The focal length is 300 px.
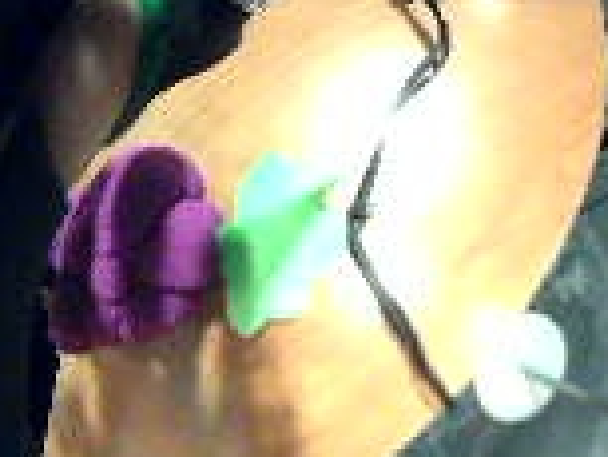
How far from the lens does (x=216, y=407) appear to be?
0.146 meters

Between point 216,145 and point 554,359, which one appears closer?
point 216,145

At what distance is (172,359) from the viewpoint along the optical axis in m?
0.151

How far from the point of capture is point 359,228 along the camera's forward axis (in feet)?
0.501

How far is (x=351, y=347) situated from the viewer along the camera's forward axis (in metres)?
0.147

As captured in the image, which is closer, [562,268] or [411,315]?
[411,315]

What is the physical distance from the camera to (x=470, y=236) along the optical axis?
0.496 feet

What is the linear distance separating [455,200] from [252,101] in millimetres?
122

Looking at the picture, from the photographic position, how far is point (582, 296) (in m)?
1.112

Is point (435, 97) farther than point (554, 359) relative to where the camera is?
No

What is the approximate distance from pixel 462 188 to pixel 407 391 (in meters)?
0.120

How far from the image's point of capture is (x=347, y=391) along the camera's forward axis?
14.3 cm

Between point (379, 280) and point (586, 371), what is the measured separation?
6.195 ft

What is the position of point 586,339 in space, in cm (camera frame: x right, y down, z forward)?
(151.0, 54.3, 106.5)

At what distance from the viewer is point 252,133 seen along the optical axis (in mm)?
165

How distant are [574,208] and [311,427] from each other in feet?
0.724

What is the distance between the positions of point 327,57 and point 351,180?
76 mm

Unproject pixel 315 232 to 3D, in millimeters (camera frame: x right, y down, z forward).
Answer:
(6, 2, 156)

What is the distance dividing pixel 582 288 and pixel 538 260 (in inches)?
64.67

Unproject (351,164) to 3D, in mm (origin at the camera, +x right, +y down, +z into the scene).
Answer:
(23, -33, 160)

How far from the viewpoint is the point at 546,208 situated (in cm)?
15.2
